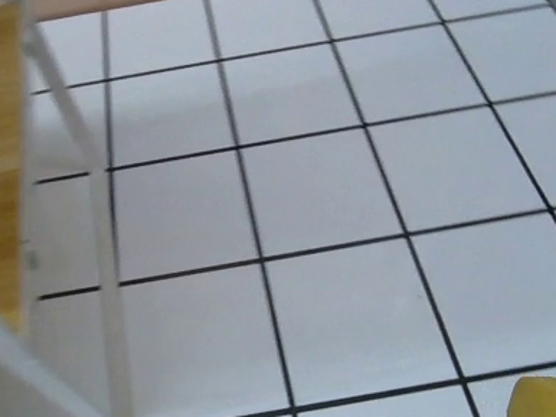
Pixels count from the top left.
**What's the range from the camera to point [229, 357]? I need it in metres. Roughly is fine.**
Somewhere near 0.35m.

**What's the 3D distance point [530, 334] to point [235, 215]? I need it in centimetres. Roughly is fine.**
approx 20cm

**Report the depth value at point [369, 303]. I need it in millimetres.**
I'd estimate 370mm.

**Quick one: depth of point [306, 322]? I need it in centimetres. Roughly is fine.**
It's about 36cm away.

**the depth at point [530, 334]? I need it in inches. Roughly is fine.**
Somewhere near 14in.

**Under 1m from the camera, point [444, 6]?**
Yes

